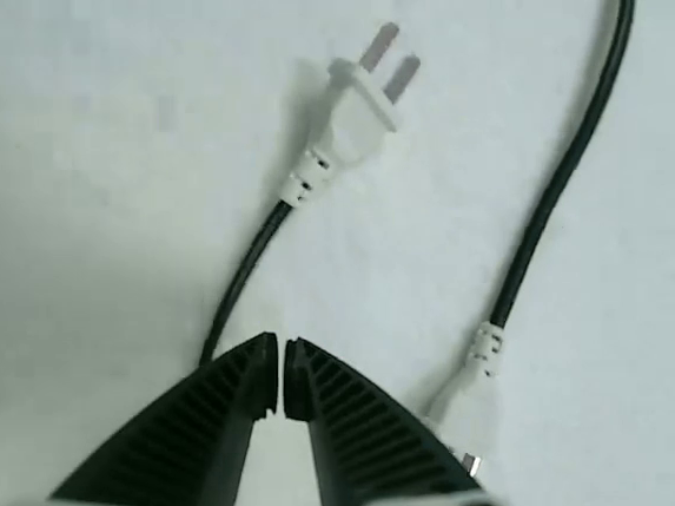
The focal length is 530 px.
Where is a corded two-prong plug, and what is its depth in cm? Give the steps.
Pixel: (353, 117)
Opposite edges: (321, 104), (385, 134)
Span in the image = √((385 - 321)² + (134 - 104)²) = 71 px
True span ≈ 2.0 cm
Depth = focal length · true span / span in the image = 530 · 2.0 / 71 = 14.9 cm
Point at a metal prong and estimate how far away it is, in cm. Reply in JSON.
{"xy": [388, 32], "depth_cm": 15.8}
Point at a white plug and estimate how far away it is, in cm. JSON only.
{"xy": [461, 415], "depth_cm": 16.0}
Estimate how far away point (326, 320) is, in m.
0.162
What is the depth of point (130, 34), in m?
0.152
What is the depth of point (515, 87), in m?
0.167
